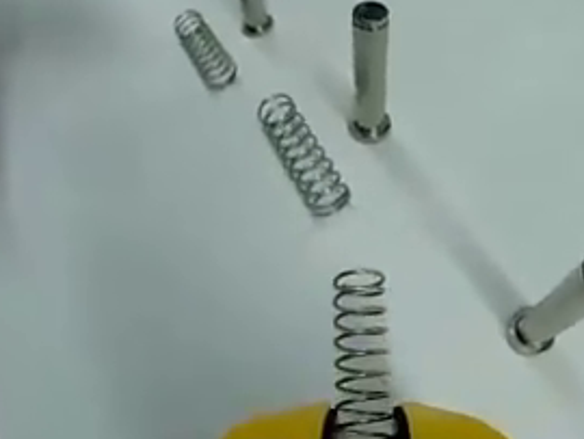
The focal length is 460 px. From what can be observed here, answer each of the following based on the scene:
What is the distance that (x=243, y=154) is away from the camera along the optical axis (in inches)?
7.28

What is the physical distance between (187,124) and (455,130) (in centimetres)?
11.6

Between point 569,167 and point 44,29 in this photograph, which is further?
point 44,29

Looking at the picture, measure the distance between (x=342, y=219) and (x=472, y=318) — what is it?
58 millimetres

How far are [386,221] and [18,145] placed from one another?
193 mm

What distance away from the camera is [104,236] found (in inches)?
6.95

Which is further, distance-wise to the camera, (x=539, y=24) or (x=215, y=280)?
(x=539, y=24)

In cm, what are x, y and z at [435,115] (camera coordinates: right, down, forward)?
(6.0, -4.4, 18.1)

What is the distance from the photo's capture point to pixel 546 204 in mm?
154

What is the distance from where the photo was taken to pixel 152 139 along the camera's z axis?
197 millimetres

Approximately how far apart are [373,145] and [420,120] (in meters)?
0.024

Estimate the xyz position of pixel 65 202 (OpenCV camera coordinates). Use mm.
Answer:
(-102, -7, 189)

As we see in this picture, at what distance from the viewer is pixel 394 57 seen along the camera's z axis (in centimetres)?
20.1

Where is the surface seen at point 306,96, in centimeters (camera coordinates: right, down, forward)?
(0.6, -5.4, 19.6)

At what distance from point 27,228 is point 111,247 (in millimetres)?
52

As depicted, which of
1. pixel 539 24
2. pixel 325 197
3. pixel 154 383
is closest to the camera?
pixel 154 383

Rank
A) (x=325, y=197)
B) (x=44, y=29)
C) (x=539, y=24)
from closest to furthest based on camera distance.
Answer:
1. (x=325, y=197)
2. (x=539, y=24)
3. (x=44, y=29)

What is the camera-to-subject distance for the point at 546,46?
0.195 meters

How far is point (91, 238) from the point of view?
0.177m

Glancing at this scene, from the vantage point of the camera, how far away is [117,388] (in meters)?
0.146

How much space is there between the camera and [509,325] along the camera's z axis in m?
0.136

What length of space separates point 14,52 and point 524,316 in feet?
1.087
